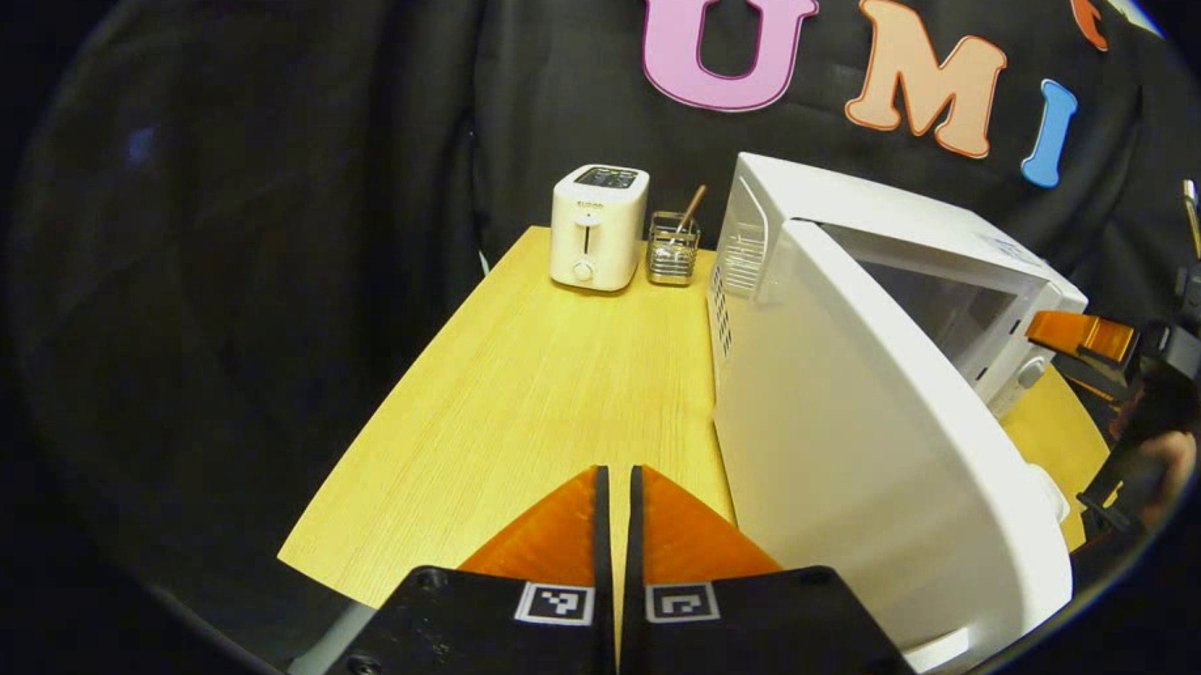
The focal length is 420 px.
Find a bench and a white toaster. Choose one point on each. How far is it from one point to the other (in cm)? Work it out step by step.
Bench: at (530, 402), depth ≈ 39.4 cm
White toaster: at (598, 226), depth ≈ 53.5 cm
Offset across the image ≈ 22.9 cm
Depth offset = 53.5 − 39.4 = 14.1 cm
Total distance = √(offset across the image² + depth offset²) = √(22.9² + 14.1²) = 26.9 cm
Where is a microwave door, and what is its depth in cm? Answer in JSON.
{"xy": [883, 454], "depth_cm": 13.3}
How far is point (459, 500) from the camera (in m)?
0.282
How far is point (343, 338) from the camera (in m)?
0.516
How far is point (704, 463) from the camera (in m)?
0.350
